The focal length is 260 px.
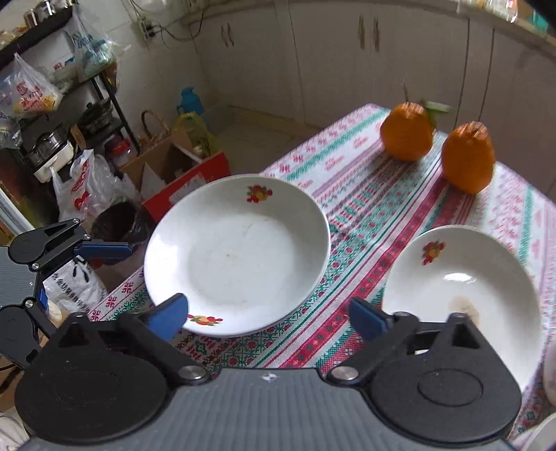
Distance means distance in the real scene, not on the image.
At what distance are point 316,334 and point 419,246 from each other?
125 mm

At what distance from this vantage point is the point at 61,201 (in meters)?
0.901

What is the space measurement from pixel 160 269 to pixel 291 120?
4.305 ft

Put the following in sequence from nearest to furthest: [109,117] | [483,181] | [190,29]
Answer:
1. [483,181]
2. [109,117]
3. [190,29]

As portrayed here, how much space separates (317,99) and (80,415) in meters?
1.316

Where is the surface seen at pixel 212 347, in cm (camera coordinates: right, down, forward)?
(-5.2, 9.9, 21.7)

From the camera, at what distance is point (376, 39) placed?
68.1 centimetres

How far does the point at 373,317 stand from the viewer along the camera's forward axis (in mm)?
101

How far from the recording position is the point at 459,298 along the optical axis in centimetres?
19.8

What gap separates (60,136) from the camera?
2.816 ft

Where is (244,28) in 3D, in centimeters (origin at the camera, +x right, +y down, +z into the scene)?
(-12.9, -109.1, 101.4)

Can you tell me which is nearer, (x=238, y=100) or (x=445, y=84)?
(x=445, y=84)

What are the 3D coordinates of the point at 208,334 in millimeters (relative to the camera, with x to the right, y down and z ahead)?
(-46, 72, 181)

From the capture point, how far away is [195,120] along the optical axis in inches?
43.90

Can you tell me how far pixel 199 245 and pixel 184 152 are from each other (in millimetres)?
765

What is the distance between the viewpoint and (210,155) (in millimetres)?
1176

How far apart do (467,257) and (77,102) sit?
1.754 metres

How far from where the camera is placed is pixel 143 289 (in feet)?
0.870

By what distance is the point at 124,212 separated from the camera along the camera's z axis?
0.885 metres

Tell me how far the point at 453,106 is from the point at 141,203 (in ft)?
4.133

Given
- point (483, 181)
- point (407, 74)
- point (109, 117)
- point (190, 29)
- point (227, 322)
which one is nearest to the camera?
point (227, 322)

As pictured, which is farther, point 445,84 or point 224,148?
point 224,148

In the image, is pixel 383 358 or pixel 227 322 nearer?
pixel 383 358
